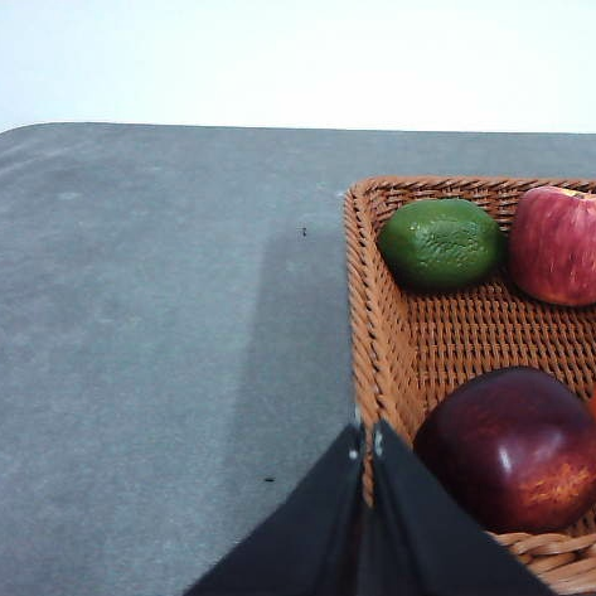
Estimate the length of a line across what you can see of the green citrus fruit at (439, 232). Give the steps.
Physical size: about 5.8 cm
Edges: (438, 199), (443, 291)
Size in pixels = sqrt((443 - 438)^2 + (291 - 199)^2) = 92 px
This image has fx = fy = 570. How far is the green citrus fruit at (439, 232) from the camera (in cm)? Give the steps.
Depth = focal length * physical size / size in pixels = 570 * 5.8 / 92 = 35.9 cm
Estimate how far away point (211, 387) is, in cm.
31.0
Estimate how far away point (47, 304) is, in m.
0.371
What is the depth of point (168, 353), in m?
0.334
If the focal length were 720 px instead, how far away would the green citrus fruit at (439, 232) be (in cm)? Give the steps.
Depth = focal length * physical size / size in pixels = 720 * 5.8 / 92 = 45.4 cm
